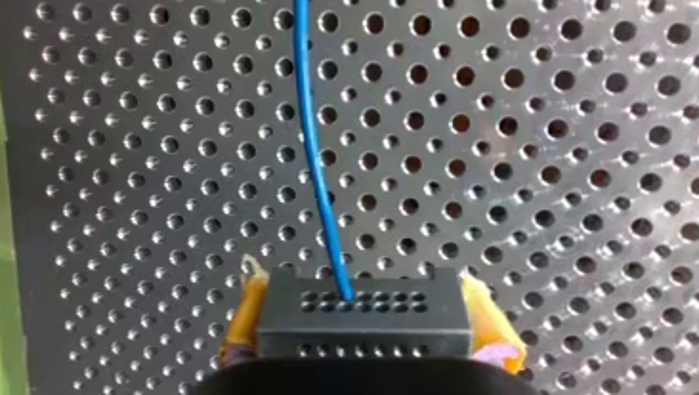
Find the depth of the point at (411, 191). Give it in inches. About 10.5 inches
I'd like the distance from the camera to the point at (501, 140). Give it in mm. About 252 millimetres
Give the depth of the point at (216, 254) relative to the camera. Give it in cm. About 29.9 centimetres
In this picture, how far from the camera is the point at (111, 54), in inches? About 11.0 inches
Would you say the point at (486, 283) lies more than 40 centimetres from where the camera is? No
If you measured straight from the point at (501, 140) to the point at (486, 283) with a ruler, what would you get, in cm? About 6.9 centimetres
